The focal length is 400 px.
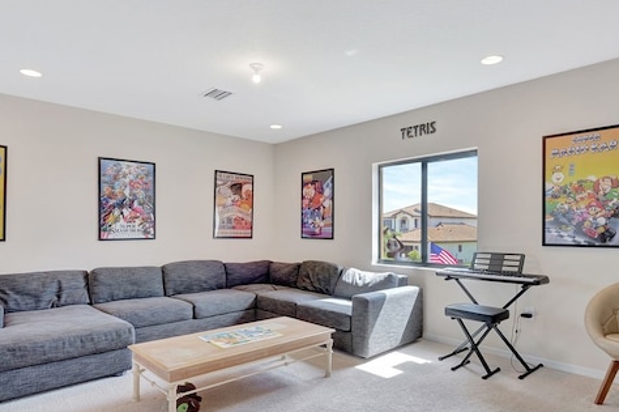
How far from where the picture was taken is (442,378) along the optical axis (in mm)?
3293

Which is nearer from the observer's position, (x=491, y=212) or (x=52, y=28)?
(x=52, y=28)

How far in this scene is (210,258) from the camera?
18.7ft

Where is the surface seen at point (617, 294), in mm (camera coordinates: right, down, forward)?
(2406, 701, 3067)

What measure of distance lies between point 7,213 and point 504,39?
482 centimetres

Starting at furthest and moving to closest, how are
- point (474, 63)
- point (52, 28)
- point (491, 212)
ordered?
point (491, 212)
point (474, 63)
point (52, 28)

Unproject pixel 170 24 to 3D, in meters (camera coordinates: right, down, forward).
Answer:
(-0.94, -1.21, 2.79)

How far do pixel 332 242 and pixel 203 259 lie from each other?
1822mm

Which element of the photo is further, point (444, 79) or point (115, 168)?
point (115, 168)

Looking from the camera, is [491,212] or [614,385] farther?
[491,212]

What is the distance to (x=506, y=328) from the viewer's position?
385 centimetres

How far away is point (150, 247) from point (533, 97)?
4.60 m

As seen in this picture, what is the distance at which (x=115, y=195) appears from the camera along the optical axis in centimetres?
483

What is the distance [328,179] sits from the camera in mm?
5676

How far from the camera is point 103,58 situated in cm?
332

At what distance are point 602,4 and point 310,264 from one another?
12.9ft

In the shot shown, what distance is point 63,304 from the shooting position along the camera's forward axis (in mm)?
4043

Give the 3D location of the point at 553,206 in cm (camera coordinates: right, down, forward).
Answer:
(220, 1, 360)

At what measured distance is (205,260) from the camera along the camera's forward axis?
17.8ft

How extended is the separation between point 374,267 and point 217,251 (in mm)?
2284

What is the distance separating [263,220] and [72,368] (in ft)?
11.9

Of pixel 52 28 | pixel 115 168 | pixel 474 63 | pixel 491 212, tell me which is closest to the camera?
pixel 52 28

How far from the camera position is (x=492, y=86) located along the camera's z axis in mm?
3995
